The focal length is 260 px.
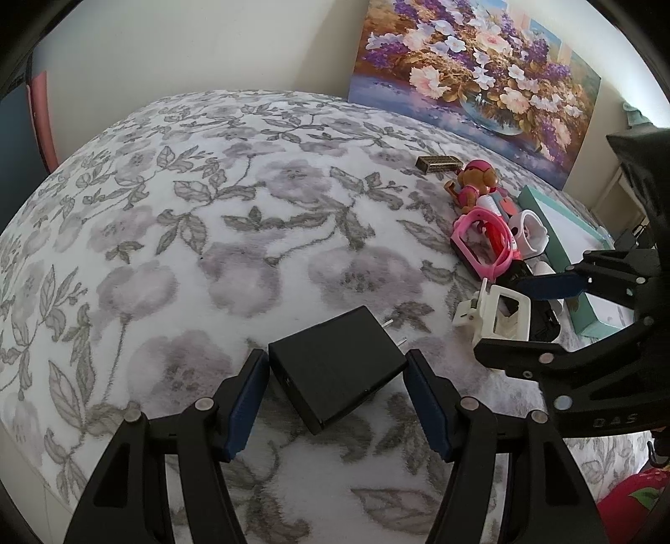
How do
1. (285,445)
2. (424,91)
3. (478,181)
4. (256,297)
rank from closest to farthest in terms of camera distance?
(285,445)
(256,297)
(478,181)
(424,91)

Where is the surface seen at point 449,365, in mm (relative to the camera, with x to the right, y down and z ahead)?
(71, 48, 141)

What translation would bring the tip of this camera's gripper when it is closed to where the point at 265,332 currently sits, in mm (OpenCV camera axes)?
(-37, -10, 6)

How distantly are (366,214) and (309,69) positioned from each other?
0.499m

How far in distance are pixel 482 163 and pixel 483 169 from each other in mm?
11

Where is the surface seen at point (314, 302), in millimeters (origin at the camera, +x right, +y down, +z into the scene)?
(-12, 9, 153)

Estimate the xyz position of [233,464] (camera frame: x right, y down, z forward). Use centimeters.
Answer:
(-4.7, 8.3, 9.3)

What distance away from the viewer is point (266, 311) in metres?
0.144

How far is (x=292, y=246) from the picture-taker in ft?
0.576

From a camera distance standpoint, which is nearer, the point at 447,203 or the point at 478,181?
the point at 478,181

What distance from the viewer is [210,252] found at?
0.531 feet

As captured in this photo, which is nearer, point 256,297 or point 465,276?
point 256,297

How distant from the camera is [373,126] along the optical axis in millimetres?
356

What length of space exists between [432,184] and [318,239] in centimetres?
17.5

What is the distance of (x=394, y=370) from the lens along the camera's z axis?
103 millimetres

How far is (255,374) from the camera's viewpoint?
9.7cm

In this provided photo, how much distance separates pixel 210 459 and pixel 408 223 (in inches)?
8.46

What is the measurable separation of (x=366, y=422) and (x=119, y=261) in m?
0.201

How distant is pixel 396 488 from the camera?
97 millimetres

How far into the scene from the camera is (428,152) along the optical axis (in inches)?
12.83

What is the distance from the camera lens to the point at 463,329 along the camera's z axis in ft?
0.519

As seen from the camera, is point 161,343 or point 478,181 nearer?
point 161,343

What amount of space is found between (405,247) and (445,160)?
193mm

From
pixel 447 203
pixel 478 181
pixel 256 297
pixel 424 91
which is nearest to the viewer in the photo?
pixel 256 297

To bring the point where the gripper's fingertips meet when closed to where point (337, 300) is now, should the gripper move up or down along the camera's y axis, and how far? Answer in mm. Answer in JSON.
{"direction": "up", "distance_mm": 27}

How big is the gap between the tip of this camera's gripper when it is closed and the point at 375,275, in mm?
67

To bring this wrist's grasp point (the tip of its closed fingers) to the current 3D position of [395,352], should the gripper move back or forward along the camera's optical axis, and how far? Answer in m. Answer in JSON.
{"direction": "back", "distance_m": 0.021}
